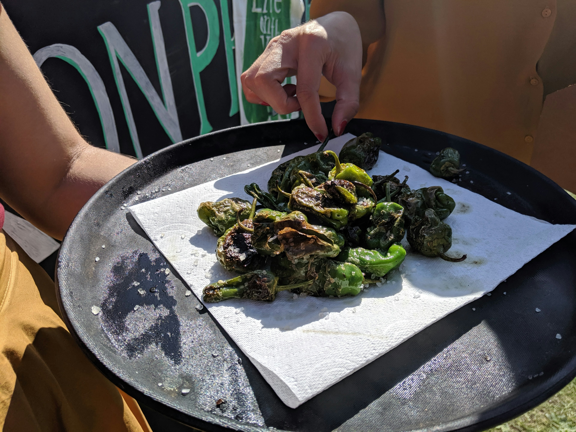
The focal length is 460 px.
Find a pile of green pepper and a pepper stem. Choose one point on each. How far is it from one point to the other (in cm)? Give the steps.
Pile of green pepper: at (326, 224), depth: about 34.5 cm
Pepper stem: at (293, 285), depth: about 32.2 cm
Offset across the image: about 4.9 cm
Depth offset = 34.5 - 32.2 = 2.3 cm
Total distance = sqrt(offset across the image^2 + depth offset^2) = sqrt(4.9^2 + 2.3^2) = 5.4 cm
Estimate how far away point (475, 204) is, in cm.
40.1
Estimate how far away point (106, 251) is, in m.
0.358
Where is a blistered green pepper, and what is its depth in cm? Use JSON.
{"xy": [247, 287], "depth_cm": 31.8}
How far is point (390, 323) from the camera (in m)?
0.297
